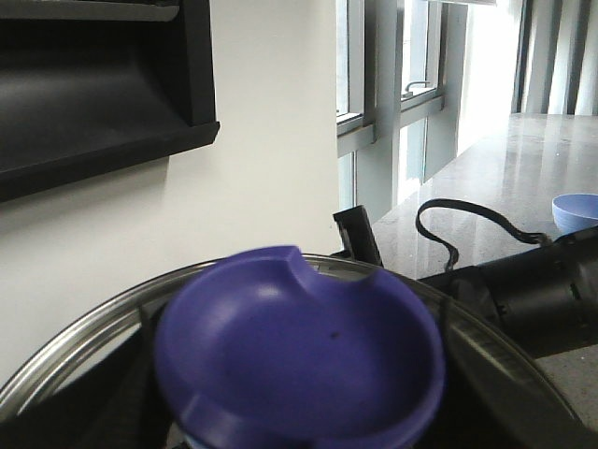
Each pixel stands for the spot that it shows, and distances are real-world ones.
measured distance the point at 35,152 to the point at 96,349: 227 mm
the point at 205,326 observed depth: 92 mm
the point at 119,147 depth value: 384 mm
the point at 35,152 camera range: 333 mm
